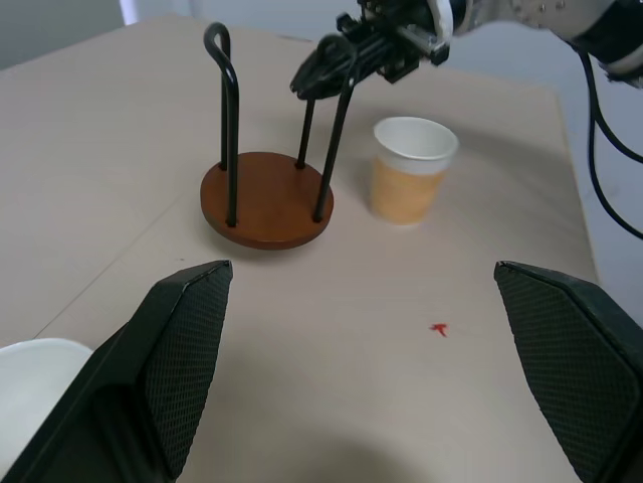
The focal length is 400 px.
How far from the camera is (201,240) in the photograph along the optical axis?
1.156 feet

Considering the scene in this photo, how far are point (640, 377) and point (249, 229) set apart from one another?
0.260 m

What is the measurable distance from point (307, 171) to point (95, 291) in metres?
0.203

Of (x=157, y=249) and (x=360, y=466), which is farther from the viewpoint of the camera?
(x=157, y=249)

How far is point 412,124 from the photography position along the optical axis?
14.17 inches

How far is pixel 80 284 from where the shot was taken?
0.317 m

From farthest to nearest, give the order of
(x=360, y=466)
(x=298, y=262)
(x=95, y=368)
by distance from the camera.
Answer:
(x=298, y=262)
(x=360, y=466)
(x=95, y=368)

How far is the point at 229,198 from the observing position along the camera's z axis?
28.1 centimetres

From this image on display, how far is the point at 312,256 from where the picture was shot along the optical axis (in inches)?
13.59

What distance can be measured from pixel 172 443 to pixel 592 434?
0.237 feet

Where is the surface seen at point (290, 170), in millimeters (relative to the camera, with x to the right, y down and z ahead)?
(-28, -66, 357)

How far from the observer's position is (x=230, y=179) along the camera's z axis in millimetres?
273

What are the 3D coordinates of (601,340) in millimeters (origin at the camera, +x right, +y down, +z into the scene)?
(46, 16, 64)

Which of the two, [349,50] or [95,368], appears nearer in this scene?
[95,368]

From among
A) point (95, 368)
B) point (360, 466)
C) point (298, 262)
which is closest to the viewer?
point (95, 368)

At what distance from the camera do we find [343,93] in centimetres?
26.0

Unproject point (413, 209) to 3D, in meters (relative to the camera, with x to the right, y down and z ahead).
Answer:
(0.084, -0.031, 0.362)

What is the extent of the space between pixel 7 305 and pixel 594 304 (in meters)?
0.372

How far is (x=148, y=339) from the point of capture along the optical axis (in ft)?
0.208

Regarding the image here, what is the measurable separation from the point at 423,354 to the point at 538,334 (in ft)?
0.692

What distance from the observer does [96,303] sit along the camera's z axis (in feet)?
1.001

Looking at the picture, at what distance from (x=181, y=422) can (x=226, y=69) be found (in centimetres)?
21.2

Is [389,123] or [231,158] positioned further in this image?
[389,123]
